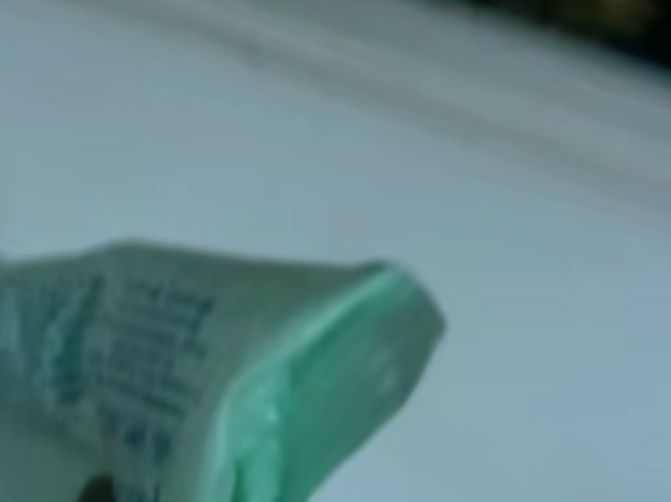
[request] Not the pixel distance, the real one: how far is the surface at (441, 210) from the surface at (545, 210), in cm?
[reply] 4.1
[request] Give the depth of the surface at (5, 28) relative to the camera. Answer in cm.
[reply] 28.9
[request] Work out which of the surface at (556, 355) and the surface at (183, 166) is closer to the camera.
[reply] surface at (183, 166)
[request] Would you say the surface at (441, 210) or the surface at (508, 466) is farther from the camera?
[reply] surface at (508, 466)
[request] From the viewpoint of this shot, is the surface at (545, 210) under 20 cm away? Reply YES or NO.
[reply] NO
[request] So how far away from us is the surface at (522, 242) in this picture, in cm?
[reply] 34.2
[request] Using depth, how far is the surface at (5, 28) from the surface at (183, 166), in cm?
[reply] 9.5
